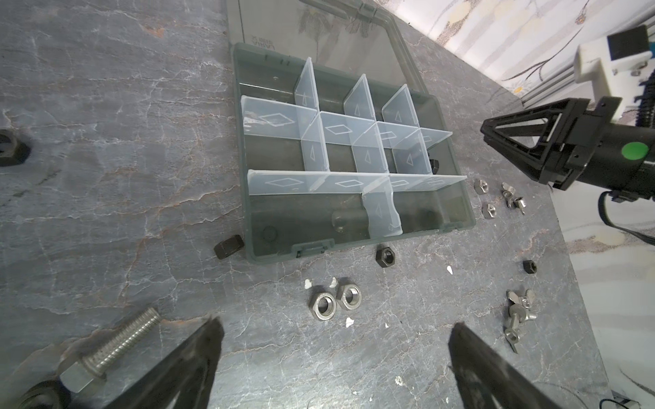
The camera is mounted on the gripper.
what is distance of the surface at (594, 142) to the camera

20.3 centimeters

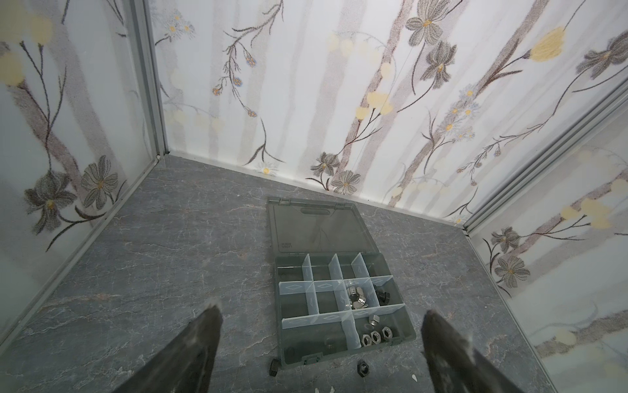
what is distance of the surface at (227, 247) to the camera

51.6 centimeters

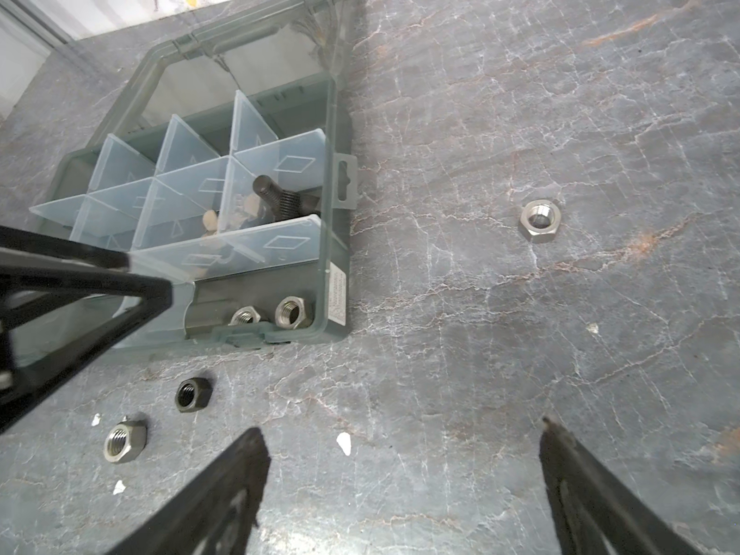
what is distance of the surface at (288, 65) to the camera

34.8 centimeters

